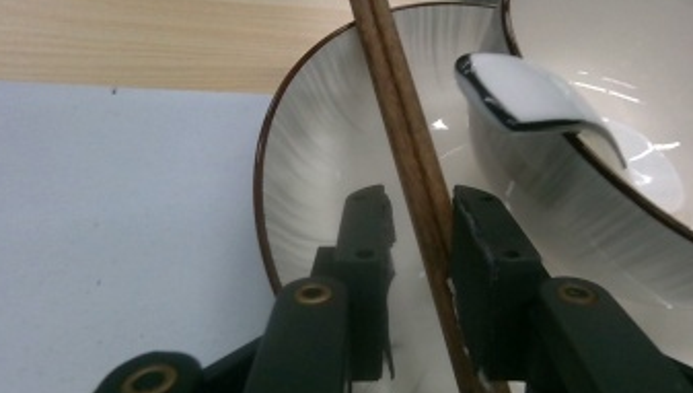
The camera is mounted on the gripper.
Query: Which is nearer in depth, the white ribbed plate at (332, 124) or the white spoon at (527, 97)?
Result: That's the white spoon.
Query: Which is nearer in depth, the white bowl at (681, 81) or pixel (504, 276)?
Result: That's pixel (504, 276).
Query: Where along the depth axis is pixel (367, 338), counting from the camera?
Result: About 7.3 cm from the camera.
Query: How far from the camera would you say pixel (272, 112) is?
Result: I'd estimate 13.3 cm.
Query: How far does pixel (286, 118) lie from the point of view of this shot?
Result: 13.8 cm from the camera.
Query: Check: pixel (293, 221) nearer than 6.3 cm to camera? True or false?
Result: false
